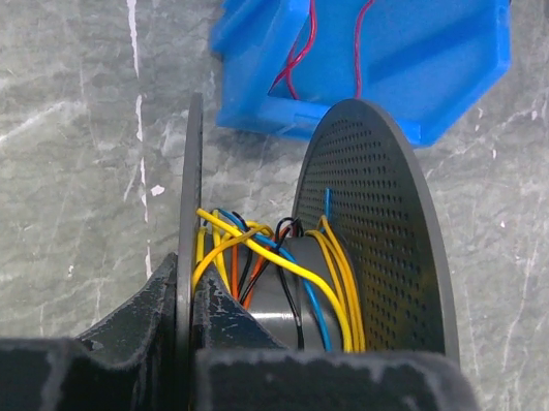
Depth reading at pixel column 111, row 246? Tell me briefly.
It's about 11 inches away.
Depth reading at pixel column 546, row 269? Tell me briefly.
It's about 19 inches away.
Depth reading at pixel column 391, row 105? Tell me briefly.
It's about 14 inches away.
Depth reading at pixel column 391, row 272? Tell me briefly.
It's about 5 inches away.
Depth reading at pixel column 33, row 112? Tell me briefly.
It's about 10 inches away.
